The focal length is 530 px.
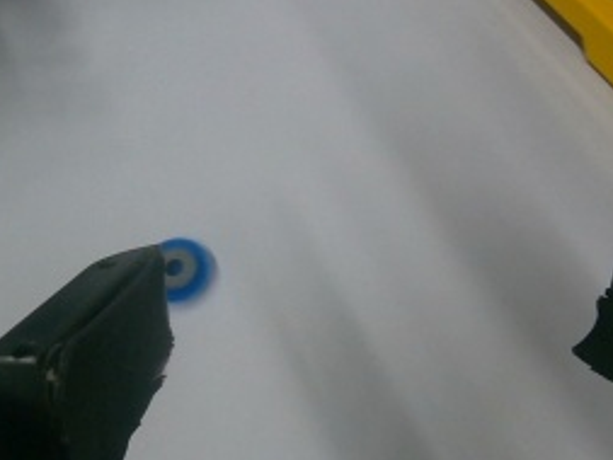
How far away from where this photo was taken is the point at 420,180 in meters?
0.242

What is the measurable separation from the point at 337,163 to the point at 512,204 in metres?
0.082

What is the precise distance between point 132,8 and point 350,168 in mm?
164

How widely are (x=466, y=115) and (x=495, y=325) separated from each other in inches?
4.22

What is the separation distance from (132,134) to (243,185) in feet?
0.213

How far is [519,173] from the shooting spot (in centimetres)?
24.0

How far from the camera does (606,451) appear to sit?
0.185 m

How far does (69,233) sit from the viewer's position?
24.2 cm

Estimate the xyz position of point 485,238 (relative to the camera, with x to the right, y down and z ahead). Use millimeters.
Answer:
(79, 4, 227)

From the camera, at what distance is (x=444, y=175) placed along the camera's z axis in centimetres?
24.3

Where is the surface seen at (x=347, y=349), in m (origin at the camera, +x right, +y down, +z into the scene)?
(0.017, 0.048, 0.209)

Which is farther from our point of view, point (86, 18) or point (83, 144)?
point (86, 18)

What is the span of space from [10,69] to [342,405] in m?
0.248

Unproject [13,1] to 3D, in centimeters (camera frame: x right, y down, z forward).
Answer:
(-16.9, -13.3, 31.6)

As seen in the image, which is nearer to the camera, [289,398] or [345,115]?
[289,398]

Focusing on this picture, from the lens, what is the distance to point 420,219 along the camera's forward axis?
233 millimetres

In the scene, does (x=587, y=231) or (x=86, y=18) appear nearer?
(x=587, y=231)

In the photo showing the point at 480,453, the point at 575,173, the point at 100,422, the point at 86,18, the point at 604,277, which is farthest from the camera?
the point at 86,18

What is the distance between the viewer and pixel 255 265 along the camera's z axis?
229mm

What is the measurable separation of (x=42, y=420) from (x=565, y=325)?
199mm

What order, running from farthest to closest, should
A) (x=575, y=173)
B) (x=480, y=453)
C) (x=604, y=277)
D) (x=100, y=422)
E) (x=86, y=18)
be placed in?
(x=86, y=18)
(x=575, y=173)
(x=604, y=277)
(x=480, y=453)
(x=100, y=422)

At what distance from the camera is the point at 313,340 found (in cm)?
21.2

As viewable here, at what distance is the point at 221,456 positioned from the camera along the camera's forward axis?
195mm
